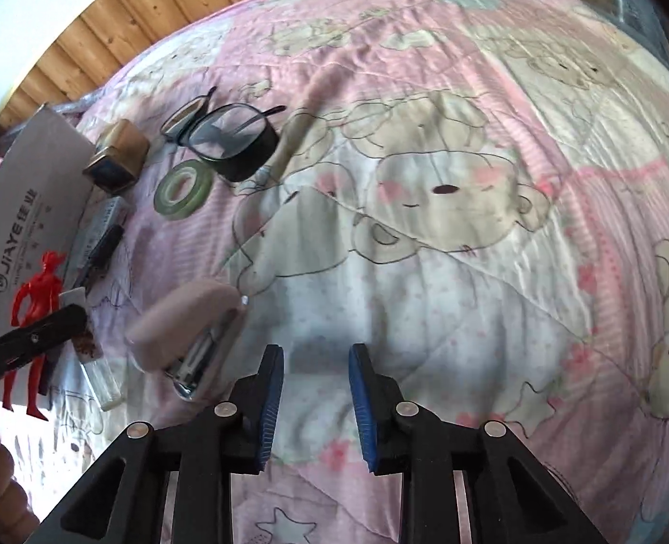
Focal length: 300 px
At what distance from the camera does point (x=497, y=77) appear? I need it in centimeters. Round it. 17
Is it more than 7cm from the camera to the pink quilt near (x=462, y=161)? yes
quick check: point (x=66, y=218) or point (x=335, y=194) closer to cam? point (x=335, y=194)
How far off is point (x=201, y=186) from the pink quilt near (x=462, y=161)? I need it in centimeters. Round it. 17
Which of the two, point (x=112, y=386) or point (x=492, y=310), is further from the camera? point (x=112, y=386)
